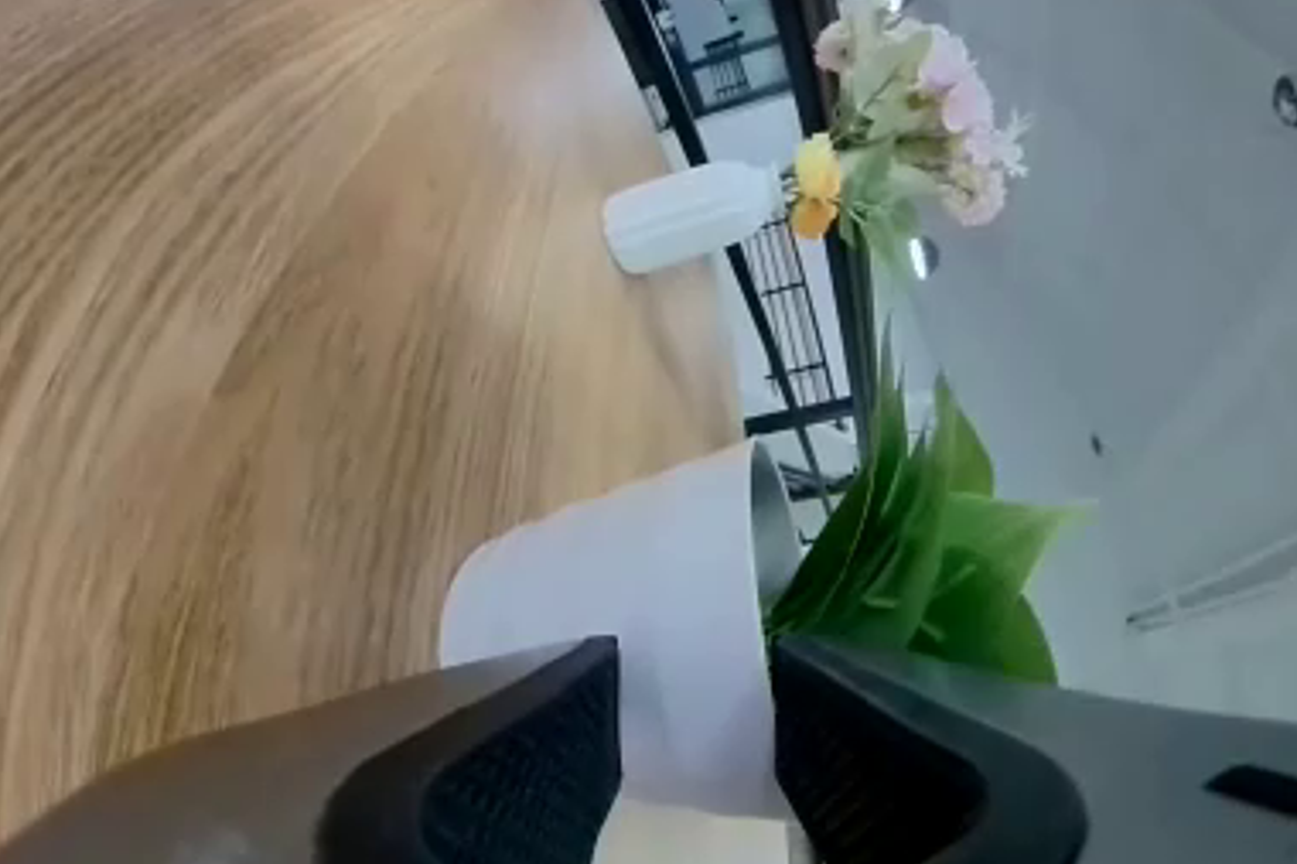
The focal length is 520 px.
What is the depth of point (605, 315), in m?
0.320
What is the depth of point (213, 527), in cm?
8.1
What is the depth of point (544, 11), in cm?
32.1
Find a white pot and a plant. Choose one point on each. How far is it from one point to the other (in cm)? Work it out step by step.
White pot: pixel (701, 210), depth ≈ 33.5 cm
Plant: pixel (916, 131), depth ≈ 31.0 cm
Offset across the image ≈ 15.4 cm
Depth offset = 33.5 - 31.0 = 2.5 cm
Straight-line distance = sqrt(offset across the image^2 + depth offset^2) = sqrt(15.4^2 + 2.5^2) = 15.6 cm
